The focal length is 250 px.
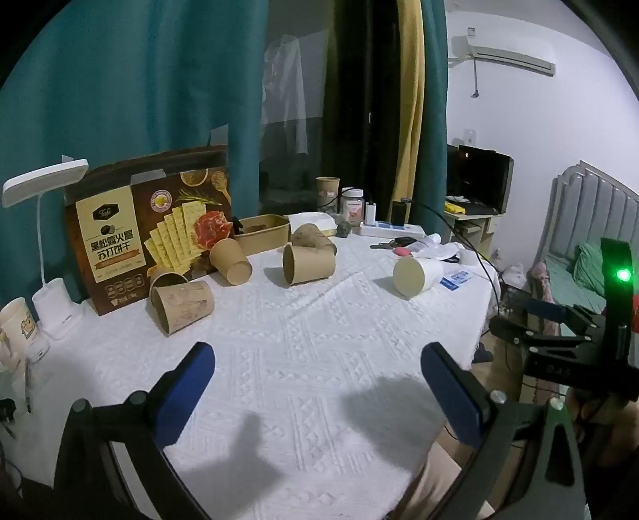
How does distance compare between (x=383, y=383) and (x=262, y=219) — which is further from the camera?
(x=262, y=219)

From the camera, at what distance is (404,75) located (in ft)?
2.565

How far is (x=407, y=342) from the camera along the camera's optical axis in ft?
1.067

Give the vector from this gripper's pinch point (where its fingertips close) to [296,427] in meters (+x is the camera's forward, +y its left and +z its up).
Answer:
(0.083, 0.020, -0.121)

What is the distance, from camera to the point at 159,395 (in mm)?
64

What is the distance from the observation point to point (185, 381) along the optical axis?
7.7 cm

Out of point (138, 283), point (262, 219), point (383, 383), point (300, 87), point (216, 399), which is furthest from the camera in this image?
point (300, 87)

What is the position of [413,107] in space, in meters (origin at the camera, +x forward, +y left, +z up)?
(0.839, -0.425, 0.727)

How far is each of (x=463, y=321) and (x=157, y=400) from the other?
1.412ft

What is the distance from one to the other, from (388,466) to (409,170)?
1.141m

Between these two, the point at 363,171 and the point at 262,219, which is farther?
the point at 363,171

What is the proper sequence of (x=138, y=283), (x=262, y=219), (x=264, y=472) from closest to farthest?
(x=264, y=472), (x=138, y=283), (x=262, y=219)

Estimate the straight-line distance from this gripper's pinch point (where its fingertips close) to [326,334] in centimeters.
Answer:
21.9

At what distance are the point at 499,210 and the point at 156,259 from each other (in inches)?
77.90

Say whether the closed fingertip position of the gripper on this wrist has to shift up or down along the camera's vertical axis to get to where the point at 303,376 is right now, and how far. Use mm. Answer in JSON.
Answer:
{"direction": "down", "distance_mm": 89}

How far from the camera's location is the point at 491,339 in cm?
129.0

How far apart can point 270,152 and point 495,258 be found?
198.2 centimetres

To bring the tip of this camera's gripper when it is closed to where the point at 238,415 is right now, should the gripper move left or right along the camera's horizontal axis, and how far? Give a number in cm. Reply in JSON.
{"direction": "left", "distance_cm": 8.3}

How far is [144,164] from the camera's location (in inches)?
12.25

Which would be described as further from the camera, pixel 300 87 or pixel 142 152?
pixel 300 87

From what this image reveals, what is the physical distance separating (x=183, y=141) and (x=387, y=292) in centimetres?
55.7

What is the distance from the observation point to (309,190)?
1387 mm

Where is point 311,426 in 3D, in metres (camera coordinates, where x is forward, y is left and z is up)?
(0.216, 0.005, -0.156)

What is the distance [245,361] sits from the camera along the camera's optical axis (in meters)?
0.291

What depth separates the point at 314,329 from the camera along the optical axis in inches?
13.92

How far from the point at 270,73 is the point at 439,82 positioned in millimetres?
1041

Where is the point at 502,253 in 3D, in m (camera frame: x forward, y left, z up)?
(1.686, -1.617, 0.177)
